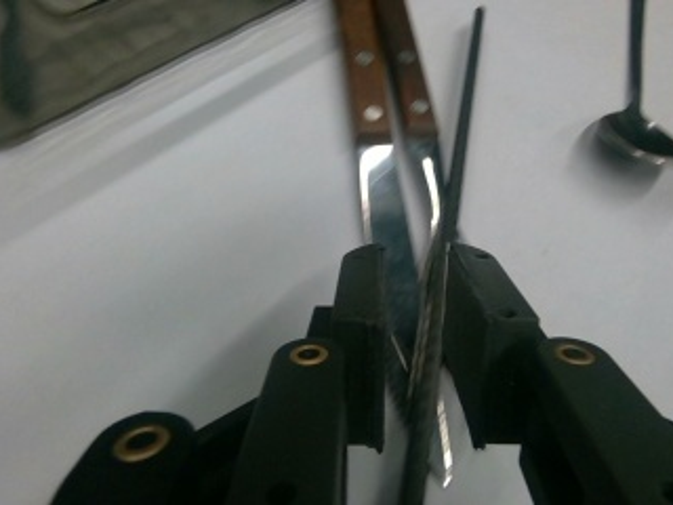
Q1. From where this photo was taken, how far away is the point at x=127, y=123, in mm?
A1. 164 millimeters

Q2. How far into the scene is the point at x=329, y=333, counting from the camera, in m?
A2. 0.081 meters

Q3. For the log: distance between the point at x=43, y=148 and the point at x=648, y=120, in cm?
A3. 23.1 centimeters

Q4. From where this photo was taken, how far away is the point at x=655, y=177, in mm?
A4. 171 millimeters

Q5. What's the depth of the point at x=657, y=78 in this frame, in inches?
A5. 7.9 inches

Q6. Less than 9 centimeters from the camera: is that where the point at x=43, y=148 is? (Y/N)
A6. N

